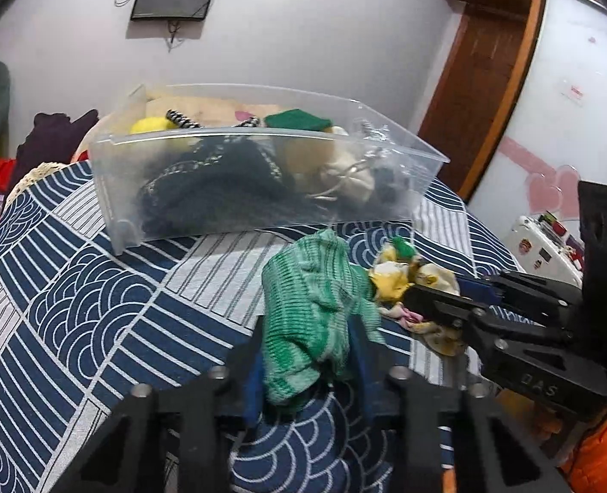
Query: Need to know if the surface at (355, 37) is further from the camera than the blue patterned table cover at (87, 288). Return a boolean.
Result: true
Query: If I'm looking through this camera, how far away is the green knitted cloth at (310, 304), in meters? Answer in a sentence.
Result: From the lens, the green knitted cloth at (310, 304) is about 0.096 m away.
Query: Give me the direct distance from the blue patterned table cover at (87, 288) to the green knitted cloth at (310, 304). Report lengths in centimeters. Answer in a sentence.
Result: The green knitted cloth at (310, 304) lies at a distance from the blue patterned table cover at (87, 288) of about 13.2 cm.
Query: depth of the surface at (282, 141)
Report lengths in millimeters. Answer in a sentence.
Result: The surface at (282, 141) lies at roughly 137 mm from the camera.
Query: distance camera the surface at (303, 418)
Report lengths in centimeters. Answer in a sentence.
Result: The z-distance from the camera to the surface at (303, 418) is 9.9 cm.
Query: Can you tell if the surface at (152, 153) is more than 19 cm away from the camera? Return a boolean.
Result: false
